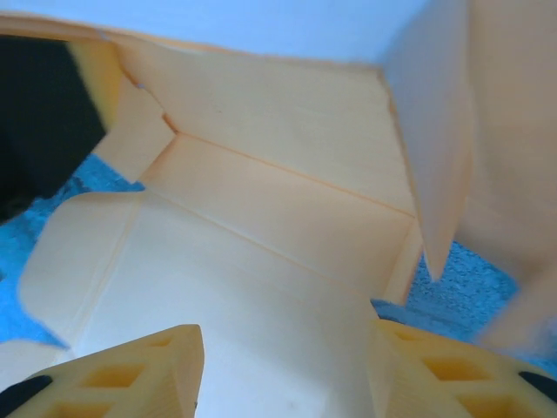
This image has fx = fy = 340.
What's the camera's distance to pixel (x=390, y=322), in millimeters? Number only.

88

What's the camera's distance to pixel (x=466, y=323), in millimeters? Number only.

164

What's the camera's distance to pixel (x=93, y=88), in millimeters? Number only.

133

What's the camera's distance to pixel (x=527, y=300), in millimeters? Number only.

161

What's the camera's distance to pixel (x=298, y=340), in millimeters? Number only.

180

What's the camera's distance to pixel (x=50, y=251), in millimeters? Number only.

244

